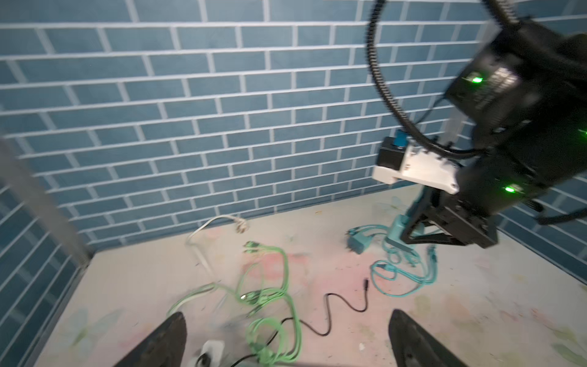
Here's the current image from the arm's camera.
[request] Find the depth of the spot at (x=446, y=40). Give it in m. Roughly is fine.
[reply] ~0.56 m
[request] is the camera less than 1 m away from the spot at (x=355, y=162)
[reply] Yes
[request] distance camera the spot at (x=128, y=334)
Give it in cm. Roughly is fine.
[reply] ~40 cm
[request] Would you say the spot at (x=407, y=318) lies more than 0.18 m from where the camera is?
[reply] No
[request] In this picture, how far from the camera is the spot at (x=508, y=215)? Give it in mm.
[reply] ~623 mm
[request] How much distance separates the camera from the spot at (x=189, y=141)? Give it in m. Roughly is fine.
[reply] ~0.52 m
